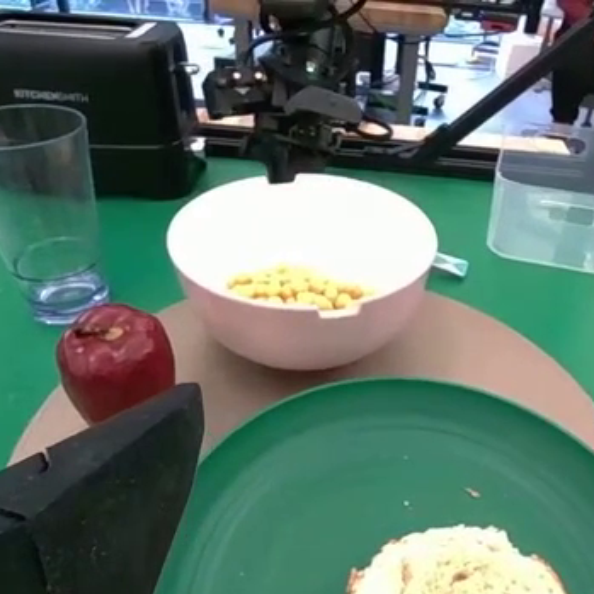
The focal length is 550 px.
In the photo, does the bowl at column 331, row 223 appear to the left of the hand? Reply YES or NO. YES
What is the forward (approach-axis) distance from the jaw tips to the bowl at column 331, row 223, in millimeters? around 358 mm
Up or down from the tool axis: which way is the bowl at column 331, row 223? down
